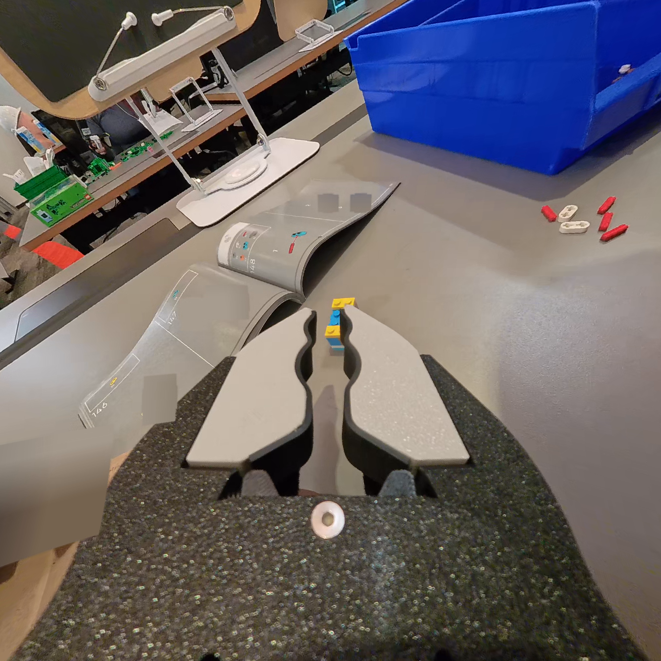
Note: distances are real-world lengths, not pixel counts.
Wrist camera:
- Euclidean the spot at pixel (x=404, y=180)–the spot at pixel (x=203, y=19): 33.9 cm
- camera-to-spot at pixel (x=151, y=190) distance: 148.9 cm
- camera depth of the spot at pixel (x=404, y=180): 30.1 cm
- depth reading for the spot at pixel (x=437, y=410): 7.5 cm
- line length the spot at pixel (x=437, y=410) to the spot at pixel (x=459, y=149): 32.3 cm
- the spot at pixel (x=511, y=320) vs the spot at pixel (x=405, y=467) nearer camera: The spot at pixel (x=405, y=467)
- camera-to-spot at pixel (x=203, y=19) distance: 35.2 cm
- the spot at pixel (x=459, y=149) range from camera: 29.3 cm
